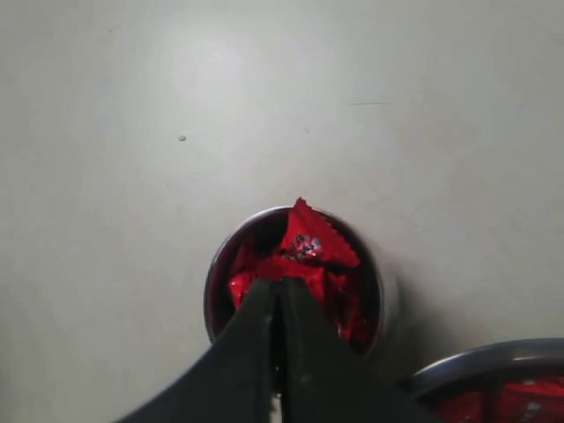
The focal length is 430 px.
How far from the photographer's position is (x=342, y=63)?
25.8 centimetres

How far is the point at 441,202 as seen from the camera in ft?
0.733

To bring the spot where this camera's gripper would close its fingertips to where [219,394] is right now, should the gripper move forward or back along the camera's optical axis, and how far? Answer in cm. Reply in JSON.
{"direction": "back", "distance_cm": 5.5}

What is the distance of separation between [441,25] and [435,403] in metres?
0.193

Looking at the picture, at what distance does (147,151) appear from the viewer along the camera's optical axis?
0.932ft

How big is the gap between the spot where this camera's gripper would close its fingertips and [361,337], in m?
0.051

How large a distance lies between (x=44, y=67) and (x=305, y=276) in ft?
0.922

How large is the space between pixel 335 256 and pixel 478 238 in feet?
0.324

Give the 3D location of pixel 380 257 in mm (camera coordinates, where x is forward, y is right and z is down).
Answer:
(226, 52, 34)

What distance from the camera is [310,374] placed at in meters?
0.072

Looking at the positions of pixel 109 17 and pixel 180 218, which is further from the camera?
pixel 109 17

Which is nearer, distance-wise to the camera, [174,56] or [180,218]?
[180,218]

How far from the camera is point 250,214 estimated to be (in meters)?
0.253

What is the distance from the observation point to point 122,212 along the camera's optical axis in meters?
0.279

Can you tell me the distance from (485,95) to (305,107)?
0.097m

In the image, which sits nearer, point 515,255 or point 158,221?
point 515,255

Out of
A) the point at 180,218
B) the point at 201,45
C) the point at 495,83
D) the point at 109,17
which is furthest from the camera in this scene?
the point at 109,17

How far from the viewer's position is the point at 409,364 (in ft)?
0.692

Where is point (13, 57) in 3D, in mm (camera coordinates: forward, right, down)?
(341, -208, -106)

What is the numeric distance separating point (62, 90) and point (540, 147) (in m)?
0.309

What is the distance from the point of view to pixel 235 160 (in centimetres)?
26.4

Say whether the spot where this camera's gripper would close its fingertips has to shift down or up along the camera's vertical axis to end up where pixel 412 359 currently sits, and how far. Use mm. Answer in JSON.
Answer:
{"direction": "down", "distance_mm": 48}

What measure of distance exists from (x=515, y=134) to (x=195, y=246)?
0.184 m

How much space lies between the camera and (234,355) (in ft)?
0.256

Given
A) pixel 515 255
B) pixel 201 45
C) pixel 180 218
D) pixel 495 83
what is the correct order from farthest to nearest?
pixel 201 45 > pixel 180 218 > pixel 495 83 > pixel 515 255

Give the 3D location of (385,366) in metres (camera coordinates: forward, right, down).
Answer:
(0.214, 0.051, 0.084)

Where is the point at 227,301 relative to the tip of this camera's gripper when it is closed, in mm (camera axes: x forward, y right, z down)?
(48, -20, 10)
